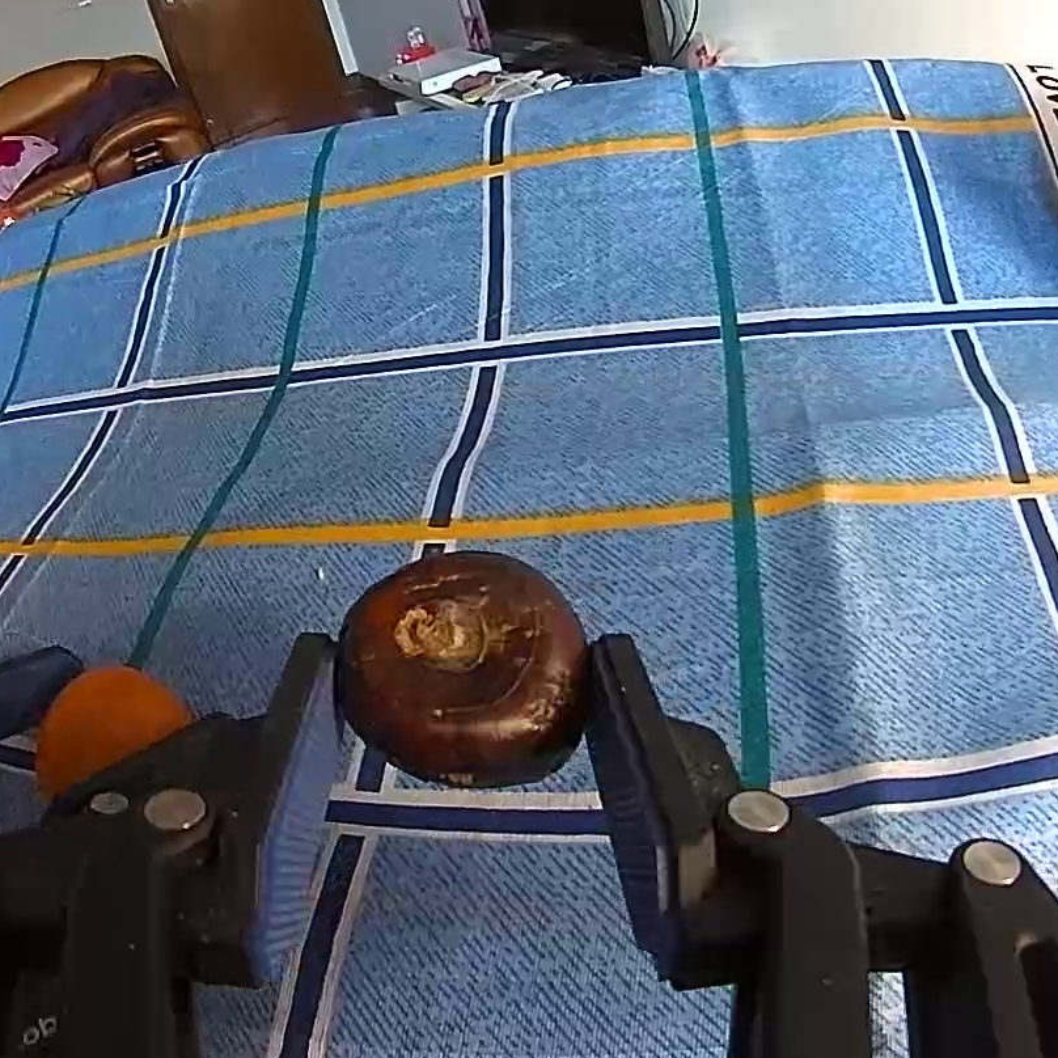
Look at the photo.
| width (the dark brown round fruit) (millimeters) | 35 |
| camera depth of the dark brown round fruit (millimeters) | 109 |
